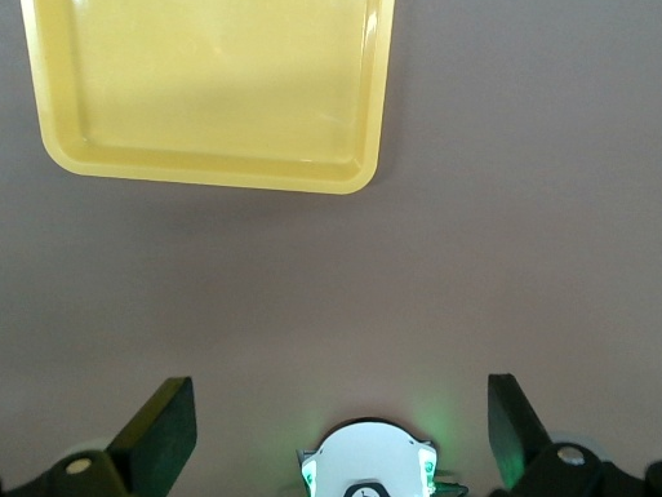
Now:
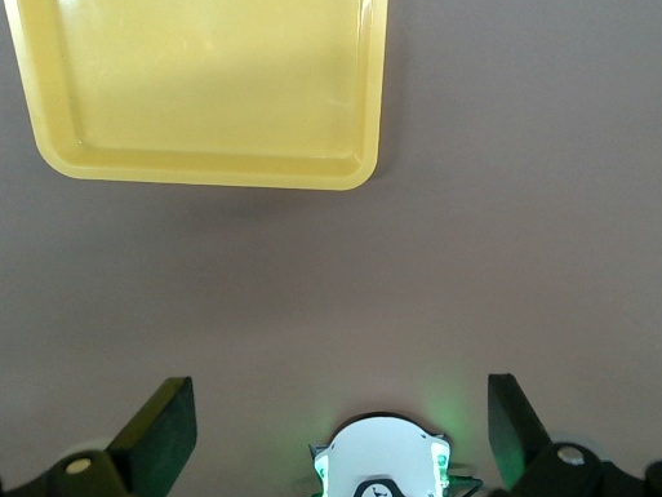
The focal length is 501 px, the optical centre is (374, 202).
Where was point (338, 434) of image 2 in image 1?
[327, 439]
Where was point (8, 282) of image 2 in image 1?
[2, 277]
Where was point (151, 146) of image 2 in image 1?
[155, 146]
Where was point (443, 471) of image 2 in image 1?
[429, 478]
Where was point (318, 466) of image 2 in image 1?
[305, 472]
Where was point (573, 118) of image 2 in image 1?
[565, 131]
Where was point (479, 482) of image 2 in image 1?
[465, 489]
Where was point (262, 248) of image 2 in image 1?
[260, 250]
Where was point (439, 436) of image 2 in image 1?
[426, 443]
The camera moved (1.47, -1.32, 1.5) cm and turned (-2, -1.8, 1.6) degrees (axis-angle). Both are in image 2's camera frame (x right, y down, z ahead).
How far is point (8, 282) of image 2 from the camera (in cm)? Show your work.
In image 1: (2, 277)
Lens distortion: small
Corrected for the turn = (2, 277) rotated by (2, 1.8, -1.6) degrees = (30, 268)
Parallax in x = 30 - 8 = 22 px
Pixels from centre = 30 - 374 = -344 px
Depth = (focal length * move right - pixels from centre * move ahead) / parallax = (501 * 1.47 - (-344) * 1.5) / 22 = (736.47 - (-516)) / 22 = 1252.47 / 22 = 56.9 cm
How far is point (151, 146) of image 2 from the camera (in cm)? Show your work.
In image 1: (155, 146)
Lens distortion: small
Corrected for the turn = (155, 146) rotated by (2, 1.8, -1.6) degrees = (171, 135)
Parallax in x = 171 - 151 = 20 px
Pixels from centre = 171 - 374 = -203 px
Depth = (focal length * move right - pixels from centre * move ahead) / parallax = (501 * 1.47 - (-203) * 1.5) / 20 = (736.47 - (-304.5)) / 20 = 1040.97 / 20 = 52.0 cm
